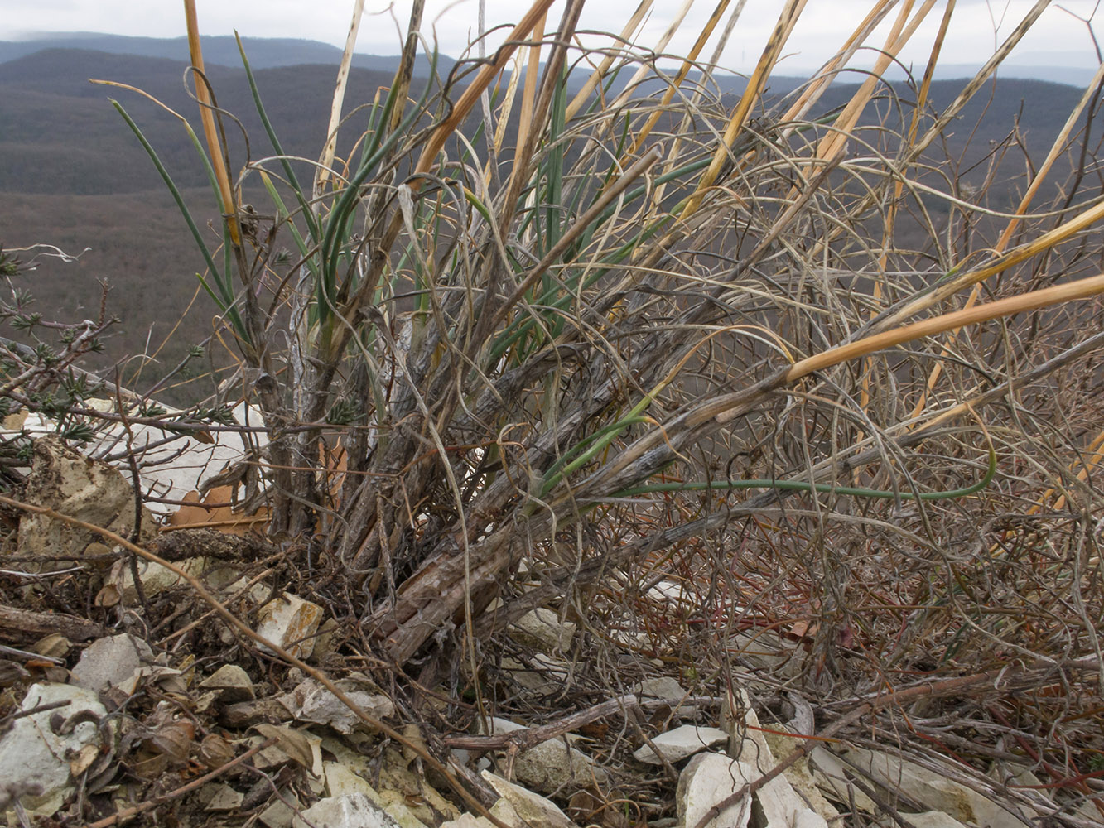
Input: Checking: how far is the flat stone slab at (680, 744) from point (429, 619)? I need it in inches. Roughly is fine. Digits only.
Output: 5
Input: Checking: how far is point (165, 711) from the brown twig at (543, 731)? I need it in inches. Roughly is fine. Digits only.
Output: 6
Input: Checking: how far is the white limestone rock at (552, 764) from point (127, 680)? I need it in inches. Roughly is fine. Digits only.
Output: 7
